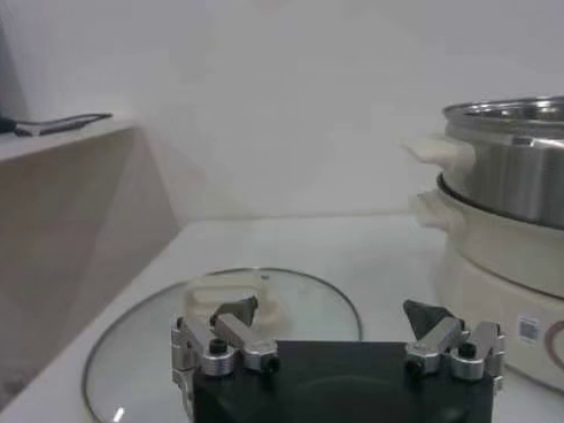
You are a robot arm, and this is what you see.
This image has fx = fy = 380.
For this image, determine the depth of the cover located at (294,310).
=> ~17.8 inches.
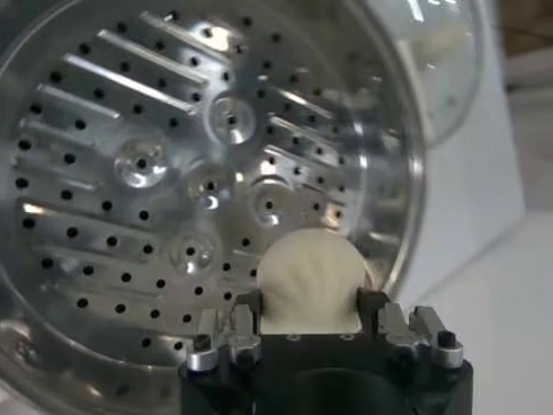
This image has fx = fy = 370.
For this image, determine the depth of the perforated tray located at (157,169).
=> ~10.6 inches.
